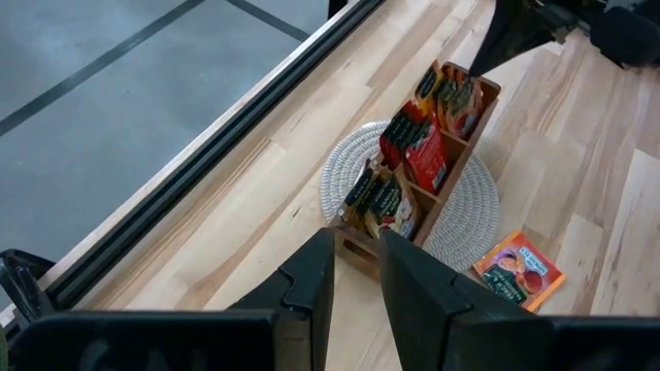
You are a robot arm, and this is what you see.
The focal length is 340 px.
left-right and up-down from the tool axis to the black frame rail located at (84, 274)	left 236 mm, down 121 mm
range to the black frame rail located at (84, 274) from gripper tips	309 mm
